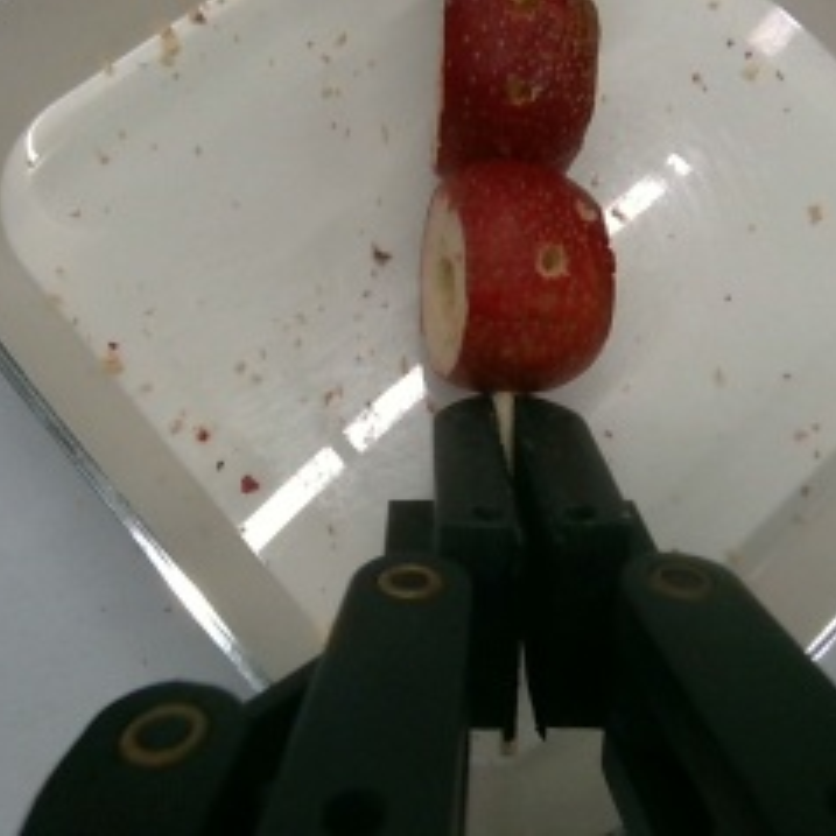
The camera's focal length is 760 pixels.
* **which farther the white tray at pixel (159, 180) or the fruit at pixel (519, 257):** the white tray
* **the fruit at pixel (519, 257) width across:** 0.024 meters
